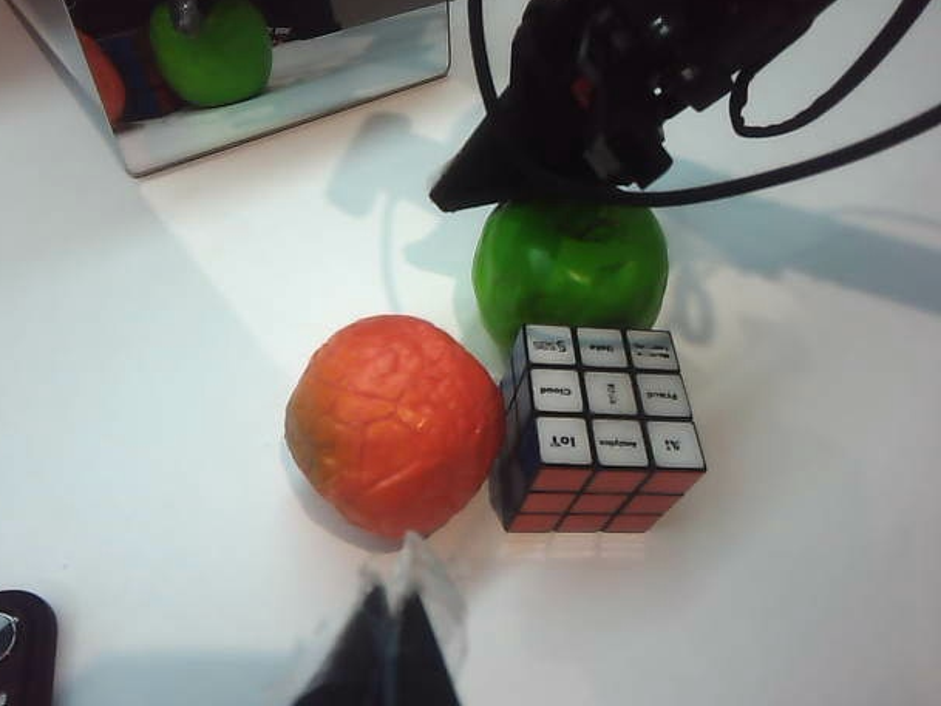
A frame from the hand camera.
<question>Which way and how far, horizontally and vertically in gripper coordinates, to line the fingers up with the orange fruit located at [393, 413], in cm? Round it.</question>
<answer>Left: 1 cm / down: 4 cm.</answer>
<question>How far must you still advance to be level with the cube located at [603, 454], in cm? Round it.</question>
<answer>Approximately 12 cm.</answer>
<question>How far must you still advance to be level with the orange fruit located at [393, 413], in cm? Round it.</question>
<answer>Approximately 11 cm.</answer>
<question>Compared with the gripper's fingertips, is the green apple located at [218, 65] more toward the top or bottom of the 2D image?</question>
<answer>Top.</answer>
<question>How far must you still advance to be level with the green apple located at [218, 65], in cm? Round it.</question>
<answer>Approximately 29 cm.</answer>
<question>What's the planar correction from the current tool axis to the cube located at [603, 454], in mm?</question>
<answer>Right: 54 mm / down: 64 mm.</answer>
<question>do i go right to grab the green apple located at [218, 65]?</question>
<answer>No.</answer>
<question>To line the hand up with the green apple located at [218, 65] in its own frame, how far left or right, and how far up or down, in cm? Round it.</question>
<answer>Left: 11 cm / up: 3 cm.</answer>
